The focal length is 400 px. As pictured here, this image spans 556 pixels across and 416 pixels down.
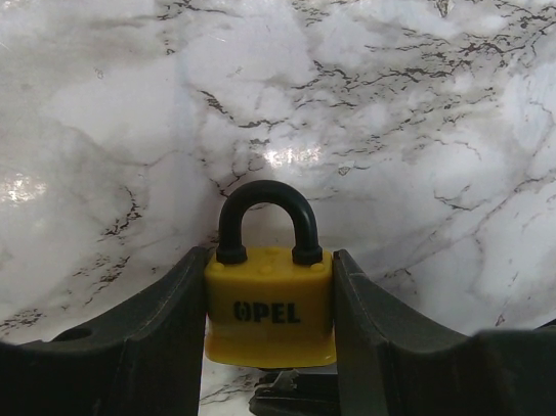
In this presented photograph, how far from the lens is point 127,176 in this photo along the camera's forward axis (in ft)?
0.436

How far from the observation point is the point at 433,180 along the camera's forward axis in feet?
0.576

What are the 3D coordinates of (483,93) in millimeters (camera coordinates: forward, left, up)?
(166, -87, 48)

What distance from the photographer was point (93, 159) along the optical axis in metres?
0.128

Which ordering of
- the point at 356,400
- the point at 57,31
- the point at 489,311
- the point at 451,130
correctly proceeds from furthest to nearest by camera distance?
the point at 489,311, the point at 451,130, the point at 57,31, the point at 356,400

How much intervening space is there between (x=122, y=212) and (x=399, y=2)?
12.1 centimetres

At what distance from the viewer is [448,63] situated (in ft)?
0.507

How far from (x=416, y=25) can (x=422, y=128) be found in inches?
1.57

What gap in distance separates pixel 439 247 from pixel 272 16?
5.19 inches

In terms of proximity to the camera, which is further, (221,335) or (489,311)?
(489,311)

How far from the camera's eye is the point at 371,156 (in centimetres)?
16.0

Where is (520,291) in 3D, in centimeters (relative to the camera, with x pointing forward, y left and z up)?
(23.0, -14.3, -4.9)

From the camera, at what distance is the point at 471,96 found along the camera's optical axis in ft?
0.538

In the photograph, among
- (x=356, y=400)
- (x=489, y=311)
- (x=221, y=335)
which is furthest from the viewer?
(x=489, y=311)

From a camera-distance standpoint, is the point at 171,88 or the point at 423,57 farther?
the point at 423,57

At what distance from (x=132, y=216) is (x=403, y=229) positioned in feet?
0.379

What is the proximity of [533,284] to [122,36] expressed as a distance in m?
0.247

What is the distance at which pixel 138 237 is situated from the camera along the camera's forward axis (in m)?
0.143

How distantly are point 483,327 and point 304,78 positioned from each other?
187 mm

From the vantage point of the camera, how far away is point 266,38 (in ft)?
0.425

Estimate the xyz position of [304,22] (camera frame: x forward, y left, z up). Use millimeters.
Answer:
(131, -9, 61)

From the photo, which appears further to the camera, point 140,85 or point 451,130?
point 451,130

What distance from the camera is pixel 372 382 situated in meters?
0.073
